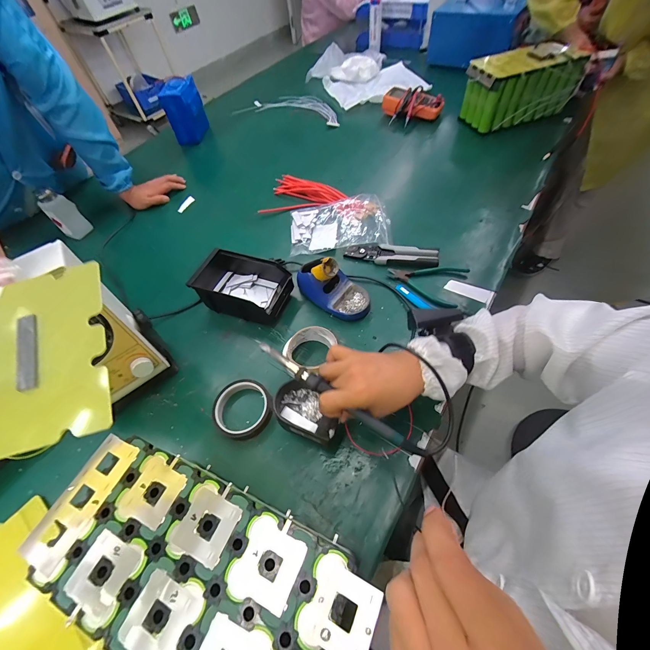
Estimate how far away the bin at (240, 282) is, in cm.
60.8
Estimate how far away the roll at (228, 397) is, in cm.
48.7
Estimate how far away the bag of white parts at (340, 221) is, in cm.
71.5
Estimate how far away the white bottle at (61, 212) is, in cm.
76.0
